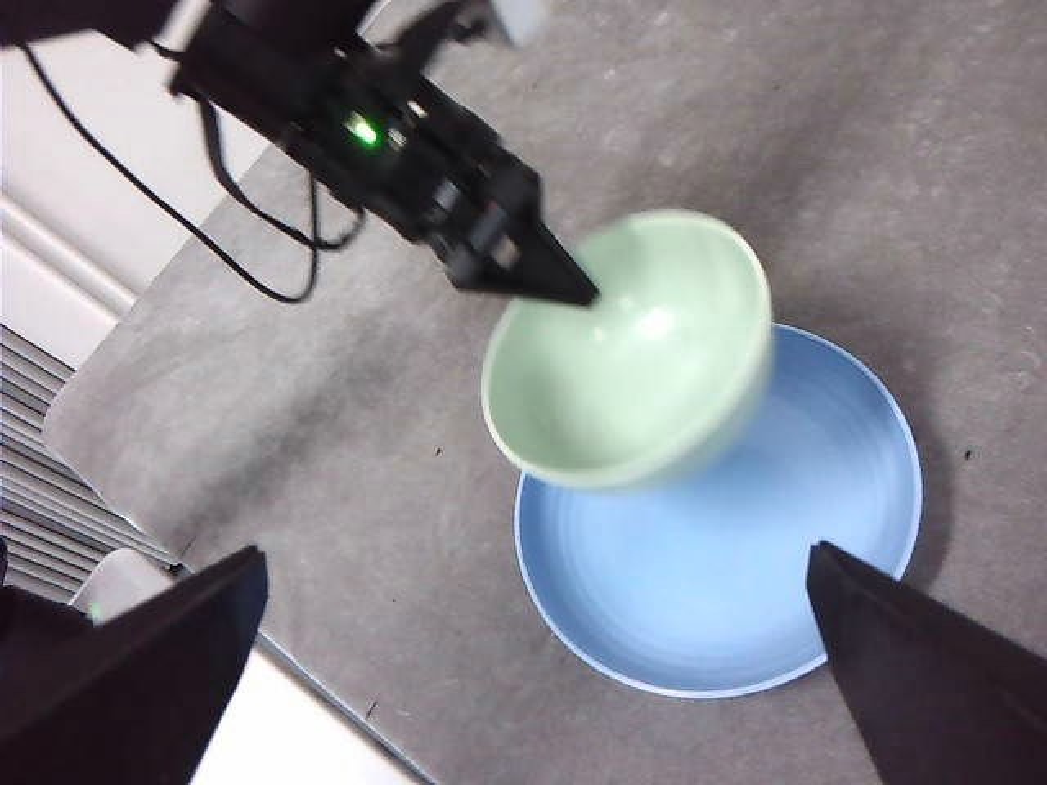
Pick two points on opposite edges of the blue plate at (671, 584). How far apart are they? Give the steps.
Actual size ≈ 18.6 cm
Edge pixels: (560, 636), (909, 429)
Apparent size = √((909 - 560)² + (636 - 429)²) = 406 px
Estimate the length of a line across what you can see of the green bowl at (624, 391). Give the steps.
Actual size ≈ 13.9 cm
Edge pixels: (516, 464), (754, 255)
Apparent size = √((754 - 516)² + (464 - 255)²) = 317 px
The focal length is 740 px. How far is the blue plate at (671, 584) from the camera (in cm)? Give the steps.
Depth = focal length × actual size / apparent size = 740 × 18.6 / 406 = 33.9 cm
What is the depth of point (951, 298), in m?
0.382
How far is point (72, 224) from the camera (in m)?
1.233
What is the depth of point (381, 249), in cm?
62.9
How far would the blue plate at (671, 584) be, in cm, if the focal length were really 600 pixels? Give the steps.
Depth = focal length × actual size / apparent size = 600 × 18.6 / 406 = 27.5 cm
